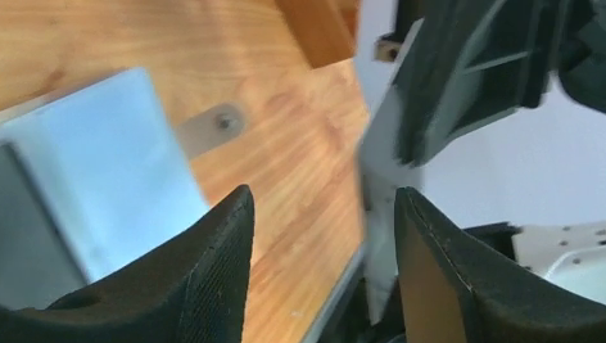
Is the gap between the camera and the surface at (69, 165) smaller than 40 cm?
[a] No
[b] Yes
[b] Yes
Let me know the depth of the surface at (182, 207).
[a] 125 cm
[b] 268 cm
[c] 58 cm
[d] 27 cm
[d] 27 cm
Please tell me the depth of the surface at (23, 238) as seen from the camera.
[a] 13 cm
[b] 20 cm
[b] 20 cm
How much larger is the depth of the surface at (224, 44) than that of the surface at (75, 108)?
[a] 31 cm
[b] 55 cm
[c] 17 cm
[c] 17 cm
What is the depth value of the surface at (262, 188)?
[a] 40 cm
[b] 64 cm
[a] 40 cm
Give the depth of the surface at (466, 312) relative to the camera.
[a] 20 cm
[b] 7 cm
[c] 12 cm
[b] 7 cm
